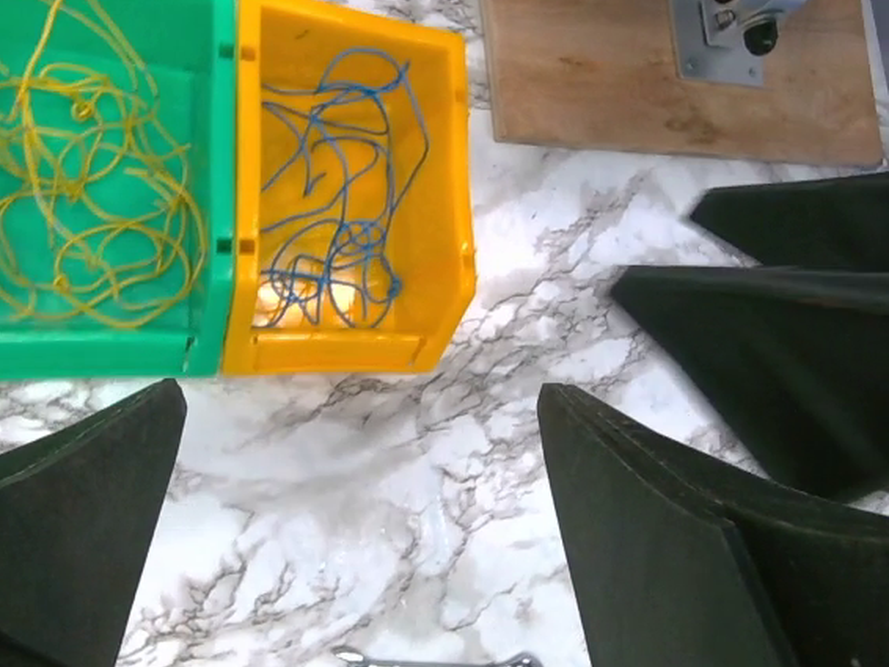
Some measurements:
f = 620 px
Operator: How far away along the pointing direction is the yellow bin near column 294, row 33 from the gripper fingertips in m?
Robot: approx. 0.221 m
Operator: For the yellow bin, what's the left/right correction for the gripper in m?
Robot: 0.041 m left
